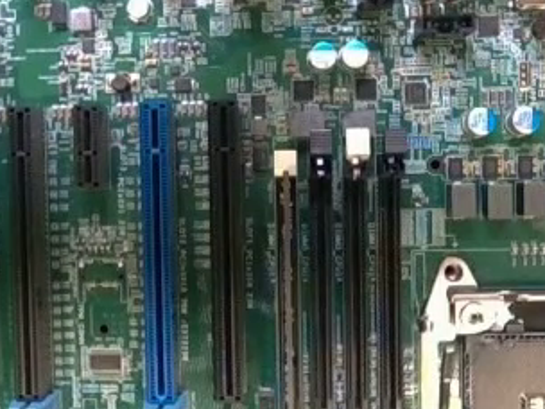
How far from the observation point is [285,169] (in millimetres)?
196

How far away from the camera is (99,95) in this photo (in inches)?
8.54

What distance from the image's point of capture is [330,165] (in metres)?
0.20

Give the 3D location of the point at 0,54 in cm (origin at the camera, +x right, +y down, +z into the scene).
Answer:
(-8.6, -4.7, 21.7)

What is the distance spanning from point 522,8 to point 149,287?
0.14m

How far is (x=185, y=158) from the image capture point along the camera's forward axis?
0.22 metres

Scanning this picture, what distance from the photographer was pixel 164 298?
209mm

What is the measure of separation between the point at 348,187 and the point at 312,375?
0.06 m

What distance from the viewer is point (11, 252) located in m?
0.22

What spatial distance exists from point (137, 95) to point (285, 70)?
47mm

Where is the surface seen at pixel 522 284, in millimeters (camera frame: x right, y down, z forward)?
(75, 24, 217)

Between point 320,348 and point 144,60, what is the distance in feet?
0.34

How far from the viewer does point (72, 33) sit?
0.21m

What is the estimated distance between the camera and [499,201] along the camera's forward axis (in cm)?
21.0
